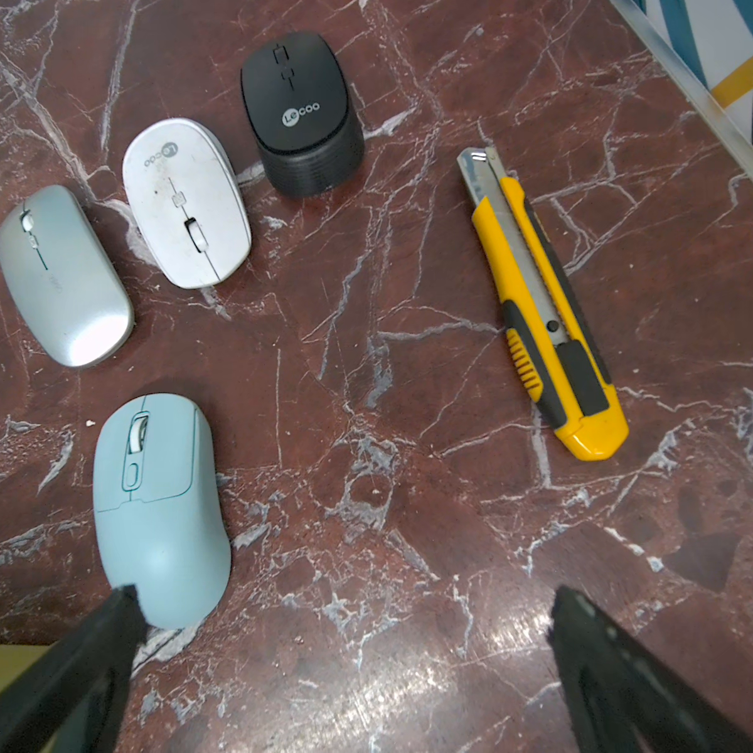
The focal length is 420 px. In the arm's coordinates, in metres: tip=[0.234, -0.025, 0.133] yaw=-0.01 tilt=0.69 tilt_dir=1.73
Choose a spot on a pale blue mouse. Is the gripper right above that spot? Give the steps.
Pale blue mouse: pixel (159, 515)
Going straight down, the gripper lands at: (379, 533)
Gap right in the picture ≈ -0.100 m
Gap up in the picture ≈ 0.009 m
Picture right, in the arm's axes = (cos(yaw), sin(yaw)) = (cos(-0.01), sin(-0.01)) = (1.000, -0.010)
Picture up, in the arm's axes = (-sin(yaw), cos(yaw)) = (0.010, 1.000)
Move = gap right × picture right + gap up × picture up = -0.100 × (1.000, -0.010) + 0.009 × (0.010, 1.000) = (-0.100, 0.010) m
Goal = tip + move = (0.234, -0.025) + (-0.100, 0.010) = (0.134, -0.015) m
Length of the move = √((-0.100)² + 0.010²) = 0.100 m
Lined up (within 0.02 m)? 0.100 ≥ 0.02, so no
